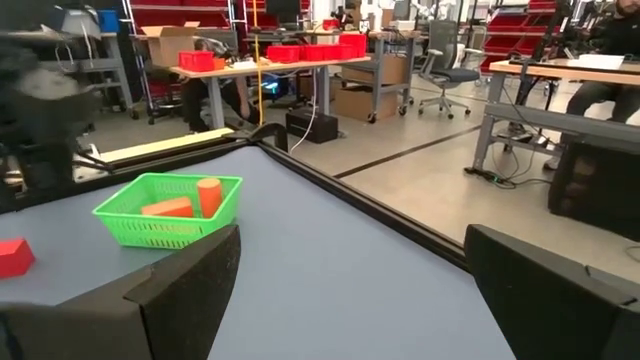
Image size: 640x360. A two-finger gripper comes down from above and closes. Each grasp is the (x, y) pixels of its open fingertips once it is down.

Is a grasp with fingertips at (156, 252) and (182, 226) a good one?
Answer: Yes

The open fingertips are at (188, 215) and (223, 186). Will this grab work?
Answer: Yes

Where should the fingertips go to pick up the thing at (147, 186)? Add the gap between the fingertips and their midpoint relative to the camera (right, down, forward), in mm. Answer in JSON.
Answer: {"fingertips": [[189, 204], [254, 195]], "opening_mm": 89, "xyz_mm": [-139, 27, 450]}

